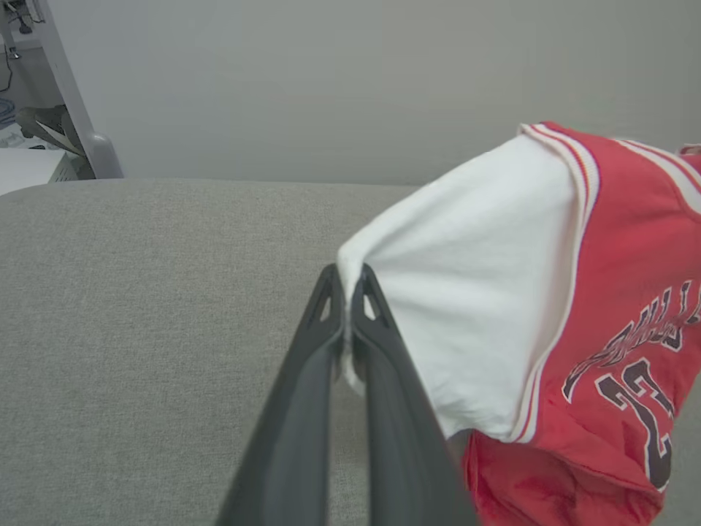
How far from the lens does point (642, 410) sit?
0.876ft

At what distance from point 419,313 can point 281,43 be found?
511mm

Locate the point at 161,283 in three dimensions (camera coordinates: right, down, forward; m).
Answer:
(-0.166, 0.018, 0.305)

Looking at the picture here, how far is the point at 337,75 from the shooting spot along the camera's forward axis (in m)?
0.540

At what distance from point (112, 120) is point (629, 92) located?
0.877 metres

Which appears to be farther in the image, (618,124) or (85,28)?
(618,124)

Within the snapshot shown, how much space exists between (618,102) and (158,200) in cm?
74.9

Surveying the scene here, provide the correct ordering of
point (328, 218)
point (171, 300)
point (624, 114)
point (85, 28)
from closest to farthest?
point (171, 300) → point (328, 218) → point (85, 28) → point (624, 114)

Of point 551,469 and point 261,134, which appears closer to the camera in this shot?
point 551,469

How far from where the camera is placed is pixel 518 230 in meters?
0.136

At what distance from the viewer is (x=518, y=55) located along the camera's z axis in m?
0.539

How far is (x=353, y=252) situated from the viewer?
0.319 ft

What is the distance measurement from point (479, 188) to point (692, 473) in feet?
1.210

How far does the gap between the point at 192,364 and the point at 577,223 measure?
0.263m

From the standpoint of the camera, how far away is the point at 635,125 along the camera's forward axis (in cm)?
66.3

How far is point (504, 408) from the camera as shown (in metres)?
0.165

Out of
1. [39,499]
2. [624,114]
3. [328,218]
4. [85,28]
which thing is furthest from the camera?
[624,114]

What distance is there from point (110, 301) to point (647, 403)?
0.431 metres

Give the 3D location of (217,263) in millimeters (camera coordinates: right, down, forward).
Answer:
(-125, 0, 329)

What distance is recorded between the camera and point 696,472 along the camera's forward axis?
0.306 m

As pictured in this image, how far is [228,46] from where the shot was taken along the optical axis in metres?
0.489

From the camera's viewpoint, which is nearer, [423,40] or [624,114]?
[423,40]

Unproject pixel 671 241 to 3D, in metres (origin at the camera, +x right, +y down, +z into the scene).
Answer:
(0.178, -0.012, 0.199)
